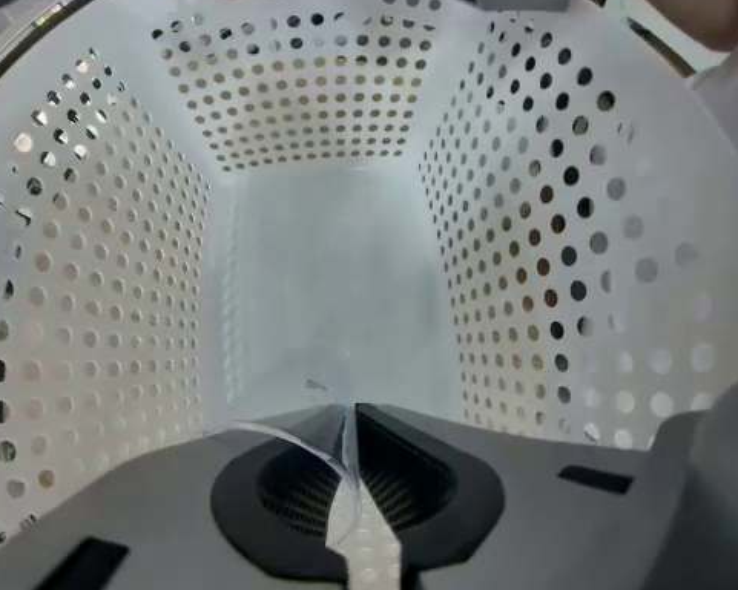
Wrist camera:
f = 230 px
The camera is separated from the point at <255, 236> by 0.236 meters.
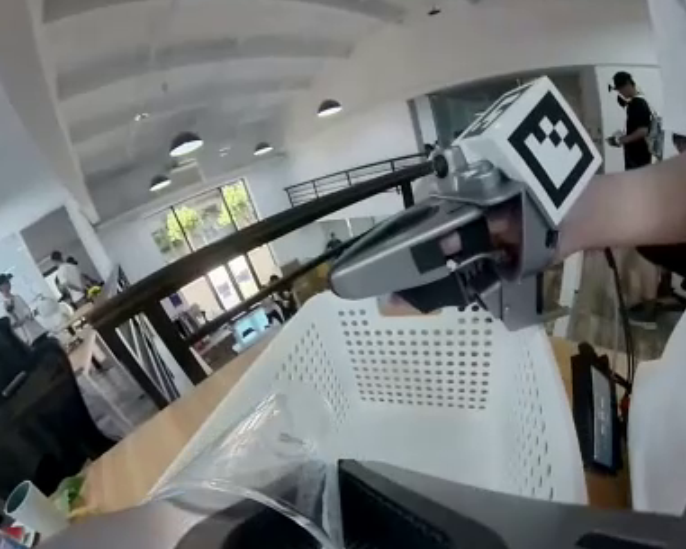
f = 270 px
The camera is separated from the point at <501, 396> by 0.301 meters.
